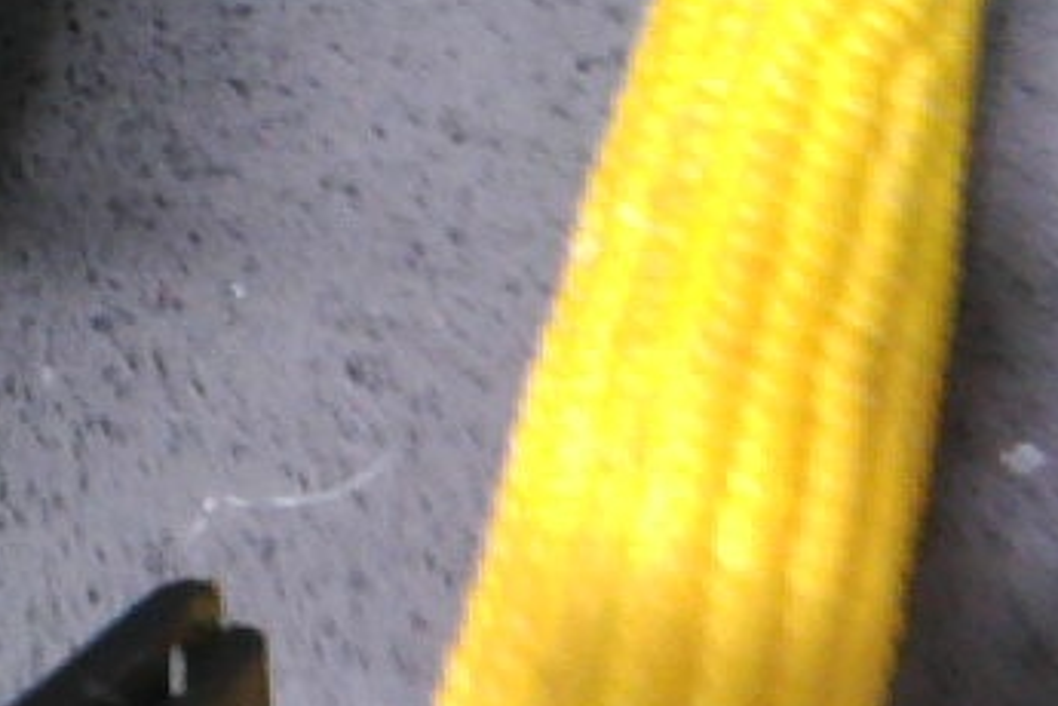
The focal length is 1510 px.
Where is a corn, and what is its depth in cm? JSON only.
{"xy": [667, 670], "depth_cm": 16.9}
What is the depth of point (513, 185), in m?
0.232
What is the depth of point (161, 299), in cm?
23.6
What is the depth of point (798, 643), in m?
0.170
